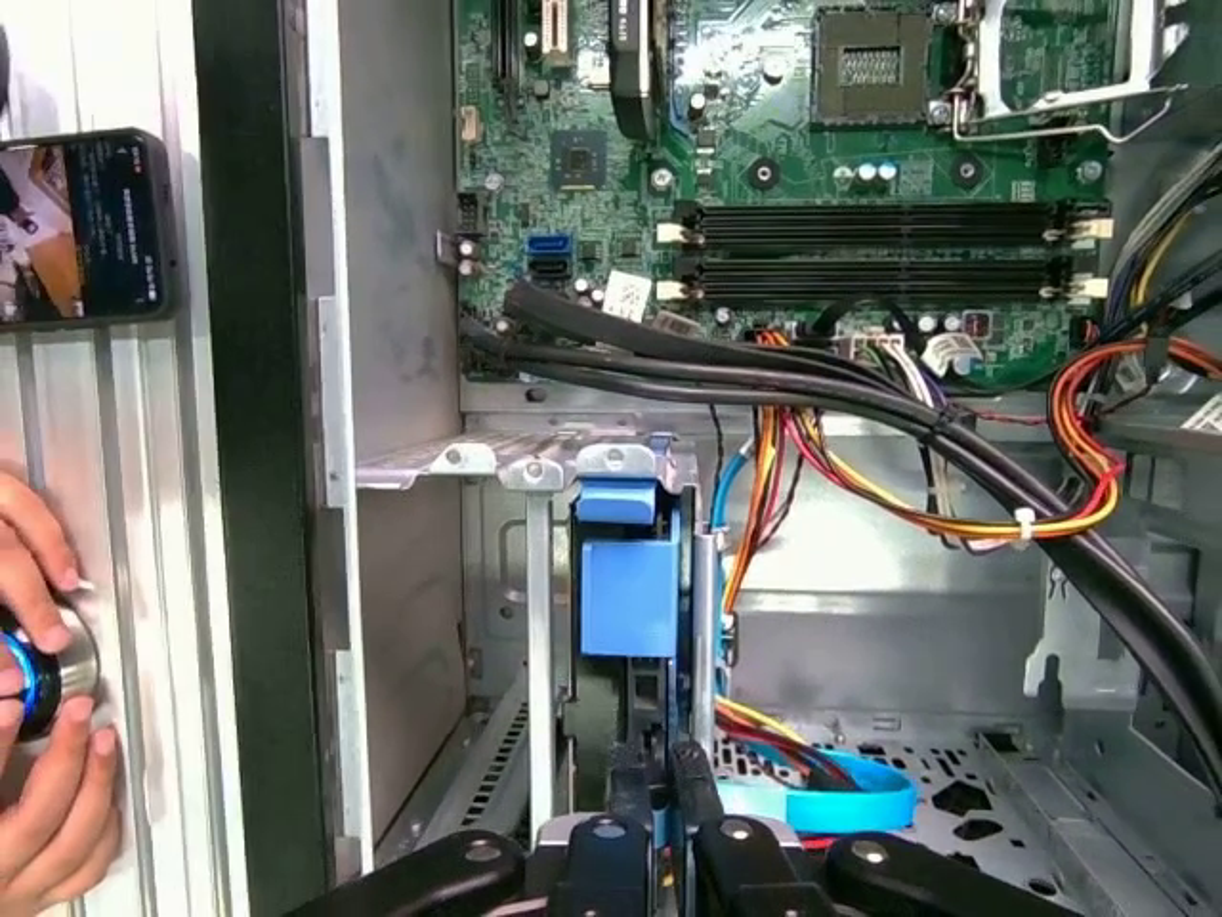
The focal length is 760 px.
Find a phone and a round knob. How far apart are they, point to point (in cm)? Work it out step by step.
Phone: pixel (86, 228), depth ≈ 32.2 cm
Round knob: pixel (65, 677), depth ≈ 35.1 cm
Difference in the image plane ≈ 20.4 cm
Depth difference = 35.1 − 32.2 = 2.9 cm
Distance = √(difference in the image plane² + depth difference²) = √(20.4² + 2.9²) = 20.6 cm
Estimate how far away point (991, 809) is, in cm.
27.1
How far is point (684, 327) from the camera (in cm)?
23.5
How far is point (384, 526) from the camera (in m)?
0.24
